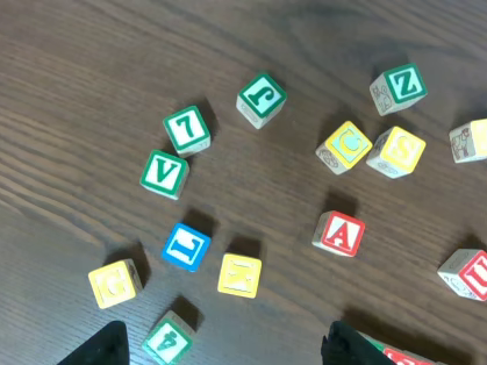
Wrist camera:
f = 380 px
Estimate the camera's range to the yellow-topped cube located at <345, 147>. Measure in cm. Number only.
30.5
Find the true width of the yellow-topped cube located at <345, 147>. Measure in cm. Number only.
3.9
In the real world, how wide is the yellow cube located at <240, 267> (cm)? Number only.
2.9
